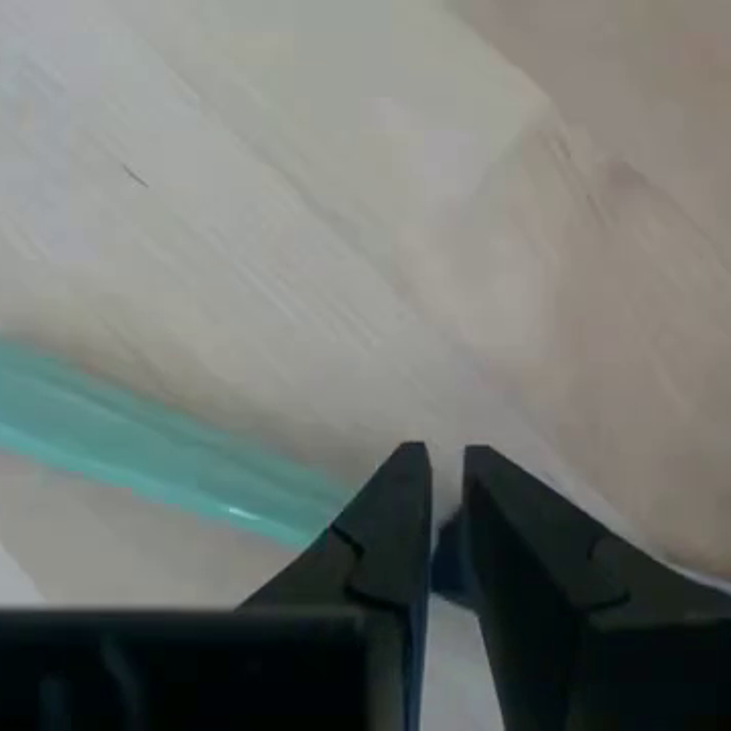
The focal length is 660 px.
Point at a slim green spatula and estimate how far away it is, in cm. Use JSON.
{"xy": [118, 439], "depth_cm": 12.8}
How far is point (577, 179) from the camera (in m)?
0.125
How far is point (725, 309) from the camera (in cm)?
12.0
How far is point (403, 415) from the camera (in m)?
0.126
